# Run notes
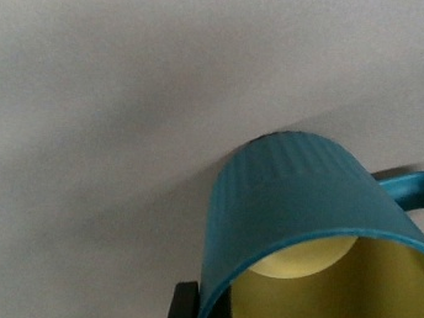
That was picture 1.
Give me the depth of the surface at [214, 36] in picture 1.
Approx. 20.3 centimetres
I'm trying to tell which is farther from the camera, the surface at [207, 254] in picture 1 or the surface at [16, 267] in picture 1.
The surface at [16, 267] in picture 1
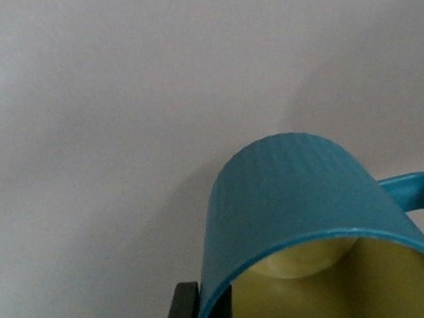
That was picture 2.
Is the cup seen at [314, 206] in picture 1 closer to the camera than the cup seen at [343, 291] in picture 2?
Yes
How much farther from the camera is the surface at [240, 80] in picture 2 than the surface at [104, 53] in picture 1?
8.6 centimetres
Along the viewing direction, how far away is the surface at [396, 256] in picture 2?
Approx. 20.1 centimetres
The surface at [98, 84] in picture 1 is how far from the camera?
Approx. 21.2 centimetres
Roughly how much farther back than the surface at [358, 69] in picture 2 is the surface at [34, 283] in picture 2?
Approx. 7.3 centimetres
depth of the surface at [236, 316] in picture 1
Approx. 20.3 centimetres
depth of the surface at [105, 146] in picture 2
Approx. 31.4 centimetres
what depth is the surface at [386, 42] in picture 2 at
Approx. 28.0 centimetres
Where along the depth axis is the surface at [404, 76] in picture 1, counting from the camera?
Approx. 20.8 centimetres
